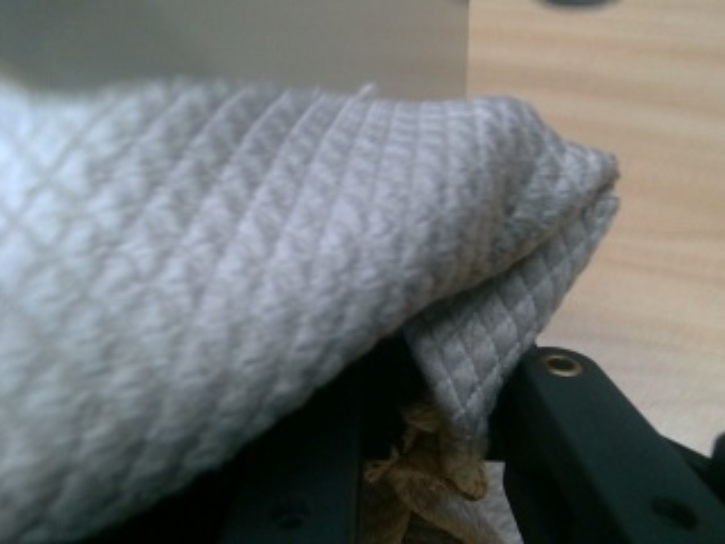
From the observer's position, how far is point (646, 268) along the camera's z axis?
148 millimetres

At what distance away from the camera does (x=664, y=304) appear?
140 mm

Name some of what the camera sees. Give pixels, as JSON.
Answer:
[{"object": "folded grey quilted cloth", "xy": [175, 282]}]

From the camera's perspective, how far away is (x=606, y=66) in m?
0.211

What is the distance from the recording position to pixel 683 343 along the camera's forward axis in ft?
0.434

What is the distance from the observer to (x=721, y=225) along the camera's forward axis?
153 millimetres

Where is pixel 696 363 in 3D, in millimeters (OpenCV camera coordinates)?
(89, 25, 129)

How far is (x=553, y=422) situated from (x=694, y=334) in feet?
0.321

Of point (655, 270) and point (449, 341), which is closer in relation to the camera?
point (449, 341)

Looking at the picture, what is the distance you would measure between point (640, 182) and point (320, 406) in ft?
0.506

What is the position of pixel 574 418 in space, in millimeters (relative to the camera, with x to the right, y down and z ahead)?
(27, 19, 62)

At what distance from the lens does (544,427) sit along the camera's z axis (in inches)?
2.53

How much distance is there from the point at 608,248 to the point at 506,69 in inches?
4.22

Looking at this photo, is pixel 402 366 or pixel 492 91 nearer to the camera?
pixel 402 366

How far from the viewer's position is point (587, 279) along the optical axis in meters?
0.149

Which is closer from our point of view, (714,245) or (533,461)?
(533,461)

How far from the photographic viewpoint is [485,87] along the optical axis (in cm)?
21.4

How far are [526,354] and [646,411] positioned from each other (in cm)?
6.9
